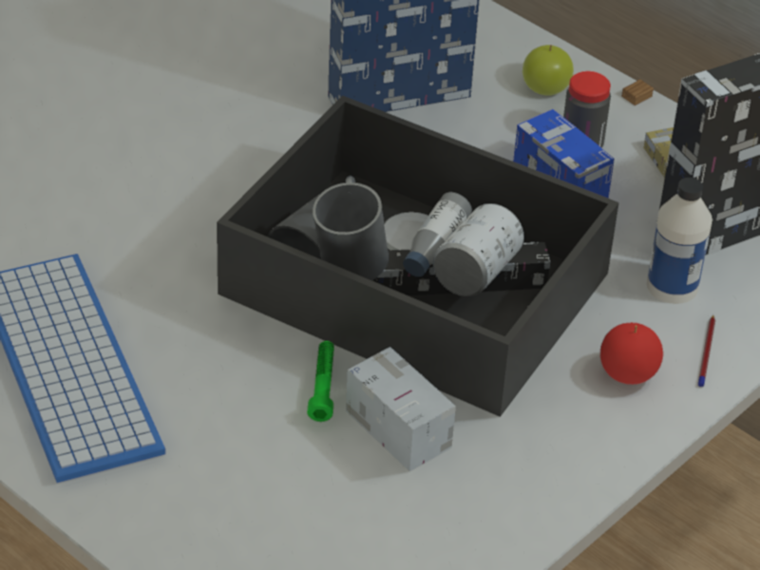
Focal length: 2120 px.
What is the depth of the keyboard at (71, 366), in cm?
261.5
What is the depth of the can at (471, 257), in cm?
268.2
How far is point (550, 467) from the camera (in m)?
2.459
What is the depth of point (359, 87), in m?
2.893
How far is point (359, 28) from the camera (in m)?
2.825
